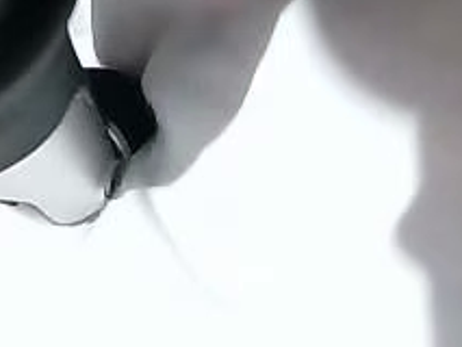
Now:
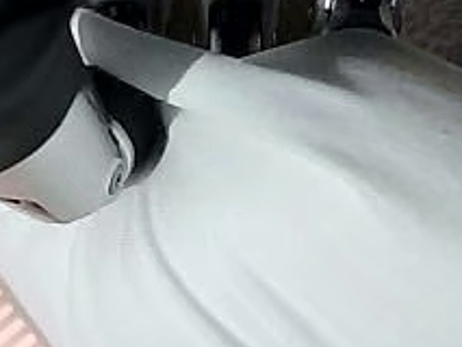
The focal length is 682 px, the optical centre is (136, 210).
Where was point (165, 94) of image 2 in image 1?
moved
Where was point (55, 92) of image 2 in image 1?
on the gripper
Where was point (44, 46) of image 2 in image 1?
on the gripper
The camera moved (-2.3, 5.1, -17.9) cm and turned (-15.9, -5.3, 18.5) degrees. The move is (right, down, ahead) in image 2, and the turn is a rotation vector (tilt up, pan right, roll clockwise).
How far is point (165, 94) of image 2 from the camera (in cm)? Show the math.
In image 1: it moved, so can't triangulate
Depth ≈ 10.3 cm
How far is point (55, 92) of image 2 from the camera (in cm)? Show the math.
In image 1: it moves with the camera, so can't triangulate
Depth ≈ 8.6 cm
